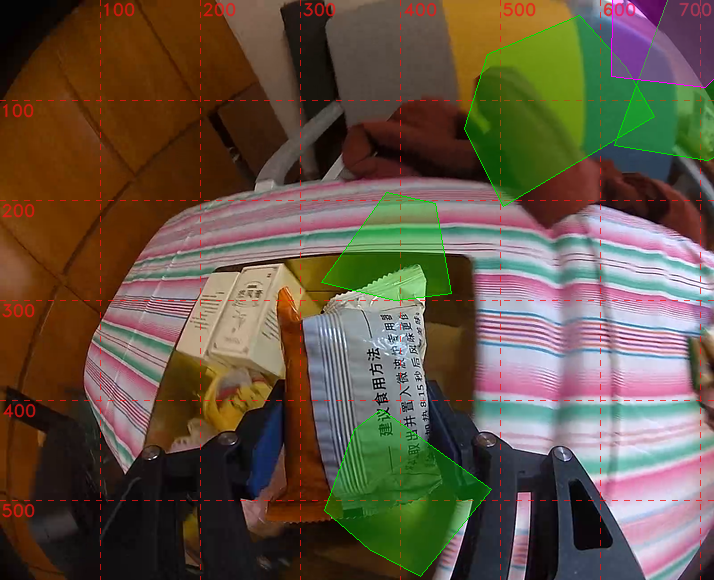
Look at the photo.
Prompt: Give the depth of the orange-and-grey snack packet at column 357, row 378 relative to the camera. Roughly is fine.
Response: 10 centimetres

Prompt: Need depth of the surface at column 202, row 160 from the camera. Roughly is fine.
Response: 79 centimetres

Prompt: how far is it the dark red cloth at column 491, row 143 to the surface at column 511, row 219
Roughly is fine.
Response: 12 centimetres

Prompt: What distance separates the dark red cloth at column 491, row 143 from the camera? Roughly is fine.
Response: 28 centimetres

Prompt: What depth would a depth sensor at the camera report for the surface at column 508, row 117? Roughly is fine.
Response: 22 centimetres

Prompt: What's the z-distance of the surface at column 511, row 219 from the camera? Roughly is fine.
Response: 26 centimetres

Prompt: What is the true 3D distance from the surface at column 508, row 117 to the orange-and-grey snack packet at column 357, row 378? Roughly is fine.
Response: 33 centimetres

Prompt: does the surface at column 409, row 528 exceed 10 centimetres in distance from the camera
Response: yes

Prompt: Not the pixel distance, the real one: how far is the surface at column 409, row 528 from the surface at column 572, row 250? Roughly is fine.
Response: 30 centimetres

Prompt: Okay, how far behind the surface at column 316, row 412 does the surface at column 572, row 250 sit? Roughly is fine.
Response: 13 centimetres

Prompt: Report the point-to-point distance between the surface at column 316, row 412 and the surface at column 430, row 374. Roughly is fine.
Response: 14 centimetres

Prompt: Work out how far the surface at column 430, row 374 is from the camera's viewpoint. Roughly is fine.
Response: 21 centimetres

